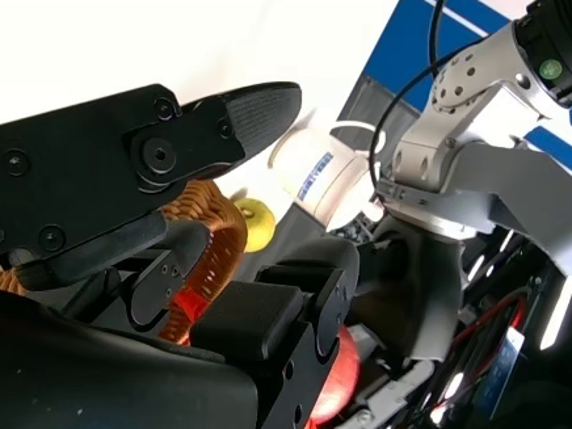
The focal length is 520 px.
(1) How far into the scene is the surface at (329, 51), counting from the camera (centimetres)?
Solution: 57.3 cm
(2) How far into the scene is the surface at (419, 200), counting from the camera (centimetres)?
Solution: 31.8 cm
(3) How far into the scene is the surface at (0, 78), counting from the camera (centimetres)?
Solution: 22.7 cm
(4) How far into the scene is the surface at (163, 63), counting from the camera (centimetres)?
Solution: 32.7 cm
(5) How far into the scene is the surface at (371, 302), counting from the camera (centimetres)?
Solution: 34.6 cm
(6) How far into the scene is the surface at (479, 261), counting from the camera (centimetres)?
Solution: 563.1 cm
